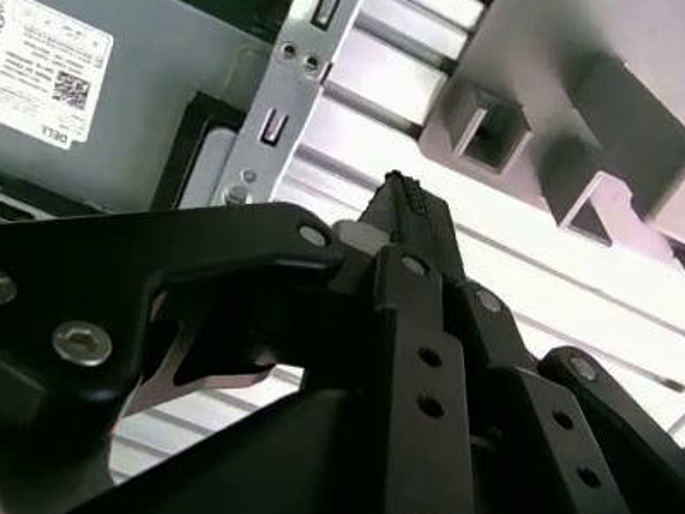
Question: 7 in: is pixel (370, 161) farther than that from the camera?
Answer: Yes.

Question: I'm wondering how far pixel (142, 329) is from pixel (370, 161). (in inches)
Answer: Around 12.3 in.

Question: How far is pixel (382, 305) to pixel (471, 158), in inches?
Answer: I'd say 9.6 in.

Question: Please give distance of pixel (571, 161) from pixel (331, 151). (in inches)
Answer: Best guess: 5.2 in.

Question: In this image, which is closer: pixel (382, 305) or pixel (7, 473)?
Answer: Pixel (7, 473), it seems.

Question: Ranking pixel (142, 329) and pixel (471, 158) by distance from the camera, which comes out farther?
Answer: Pixel (471, 158) is farther.

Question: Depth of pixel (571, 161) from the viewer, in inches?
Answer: 14.3 in from the camera.

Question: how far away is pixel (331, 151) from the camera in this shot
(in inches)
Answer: It's roughly 15.2 in from the lens.

